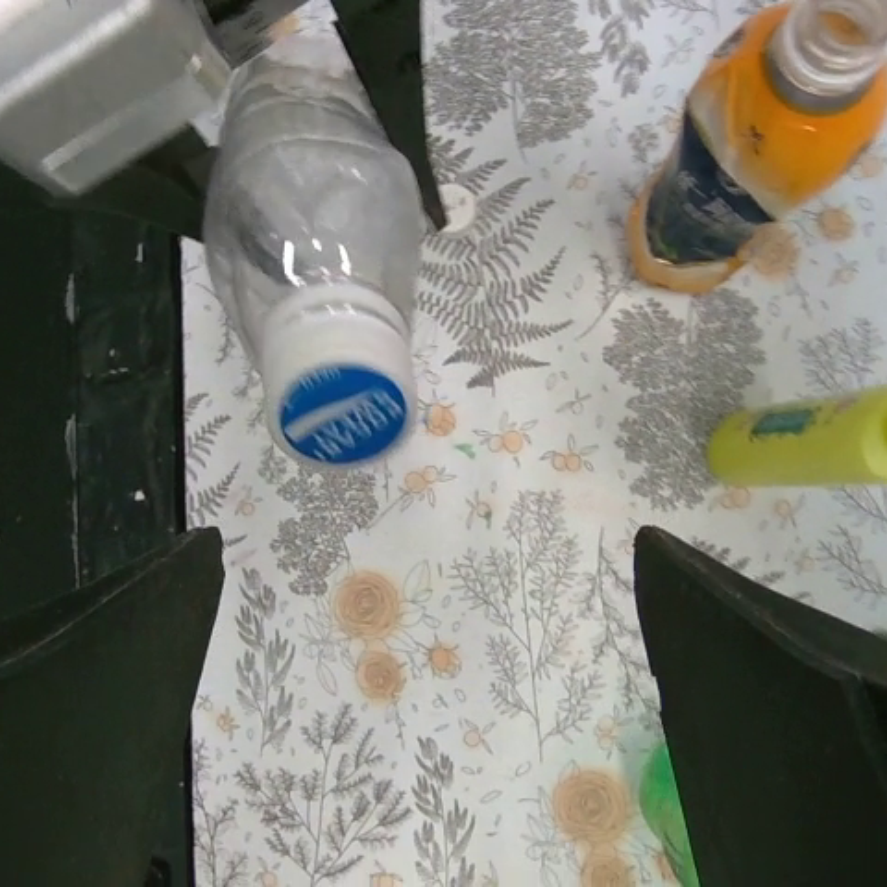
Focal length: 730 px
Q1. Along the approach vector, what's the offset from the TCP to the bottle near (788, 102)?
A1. 15.2 cm along the approach axis.

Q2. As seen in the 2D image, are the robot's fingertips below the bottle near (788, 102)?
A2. Yes.

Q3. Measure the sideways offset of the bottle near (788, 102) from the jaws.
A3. Looks like 11.4 cm to the right.

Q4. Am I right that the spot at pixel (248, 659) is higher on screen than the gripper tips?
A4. No.

